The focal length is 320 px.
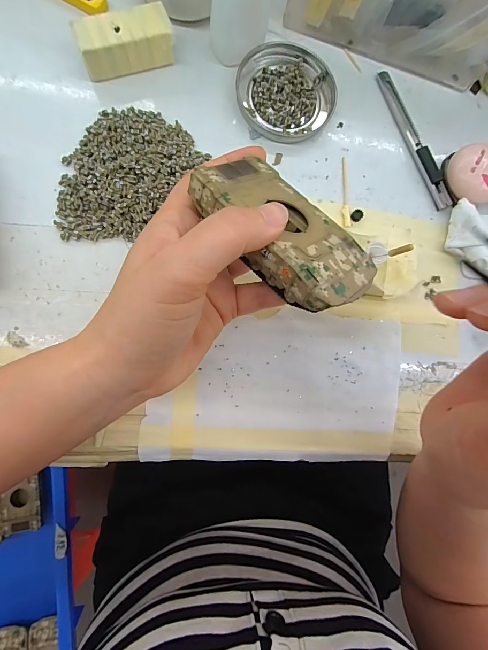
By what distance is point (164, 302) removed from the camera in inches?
4.89

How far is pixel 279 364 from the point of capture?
23.7cm

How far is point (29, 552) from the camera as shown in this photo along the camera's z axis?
44.2cm

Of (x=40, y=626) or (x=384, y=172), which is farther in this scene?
(x=40, y=626)

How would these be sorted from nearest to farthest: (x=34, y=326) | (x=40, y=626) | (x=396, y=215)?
(x=34, y=326)
(x=396, y=215)
(x=40, y=626)

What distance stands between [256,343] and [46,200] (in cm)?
18.1

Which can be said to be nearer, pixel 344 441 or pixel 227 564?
pixel 344 441

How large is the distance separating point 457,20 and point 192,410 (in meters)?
0.347

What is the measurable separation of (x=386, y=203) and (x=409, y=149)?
0.051 metres

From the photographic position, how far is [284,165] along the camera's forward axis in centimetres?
25.5

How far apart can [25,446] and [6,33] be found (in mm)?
288

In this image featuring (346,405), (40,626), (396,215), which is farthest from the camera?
(40,626)

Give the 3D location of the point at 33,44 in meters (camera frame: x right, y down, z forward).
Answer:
(-0.154, -0.206, 0.233)

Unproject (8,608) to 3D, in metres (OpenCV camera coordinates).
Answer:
(-0.337, 0.406, 0.456)

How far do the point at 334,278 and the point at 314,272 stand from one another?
0.011 metres

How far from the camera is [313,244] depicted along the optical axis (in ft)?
0.490

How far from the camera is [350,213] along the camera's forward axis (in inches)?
10.00

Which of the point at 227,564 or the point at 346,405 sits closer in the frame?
the point at 346,405

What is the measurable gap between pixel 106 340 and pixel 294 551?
0.927 feet

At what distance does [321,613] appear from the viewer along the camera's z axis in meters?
0.209

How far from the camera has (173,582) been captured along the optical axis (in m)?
0.271

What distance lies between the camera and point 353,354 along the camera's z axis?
0.246m

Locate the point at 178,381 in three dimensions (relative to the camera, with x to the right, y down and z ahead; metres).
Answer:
(-0.035, 0.030, 0.168)
